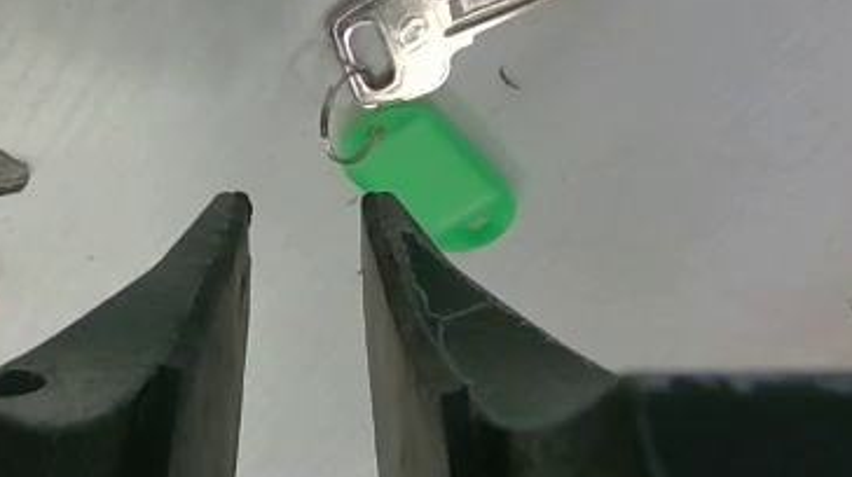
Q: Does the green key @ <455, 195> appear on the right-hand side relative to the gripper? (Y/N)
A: Y
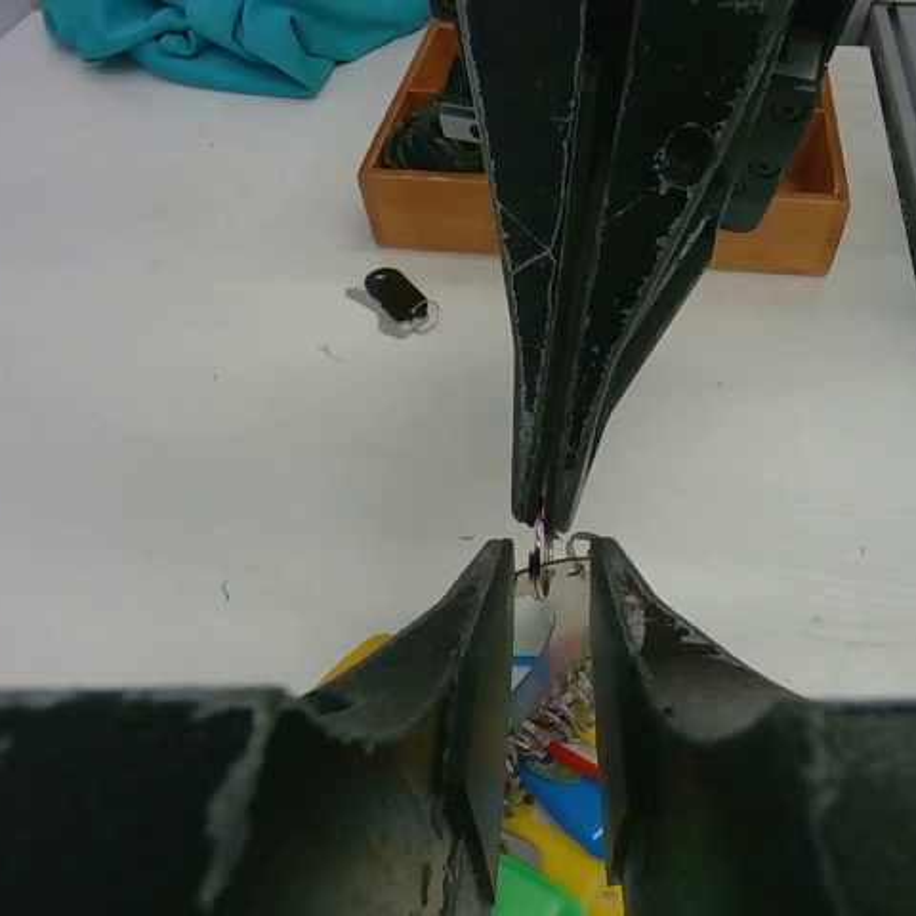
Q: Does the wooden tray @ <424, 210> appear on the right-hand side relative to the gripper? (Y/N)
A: N
